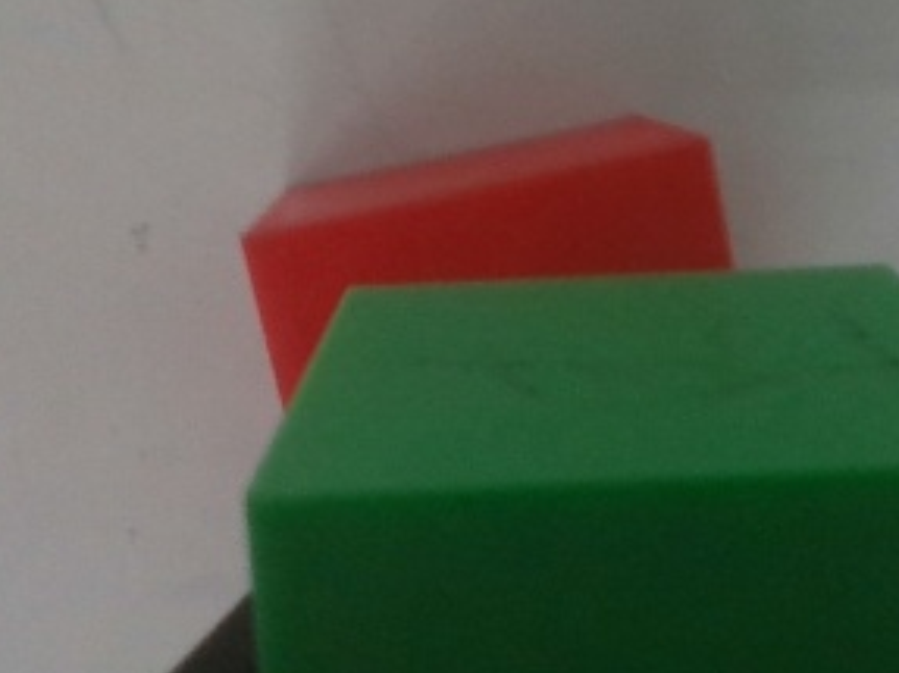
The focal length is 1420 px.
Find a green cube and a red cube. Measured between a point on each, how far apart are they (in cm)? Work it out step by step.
Green cube: pixel (665, 511), depth ≈ 9.0 cm
Red cube: pixel (577, 201), depth ≈ 15.6 cm
Offset across the image ≈ 2.6 cm
Depth offset = 15.6 - 9.0 = 6.6 cm
Straight-line distance = √(offset across the image² + depth offset²) = √(2.6² + 6.6²) = 7.1 cm
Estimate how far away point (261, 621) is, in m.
0.090
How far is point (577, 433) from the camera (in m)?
0.098
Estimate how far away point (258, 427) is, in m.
0.196
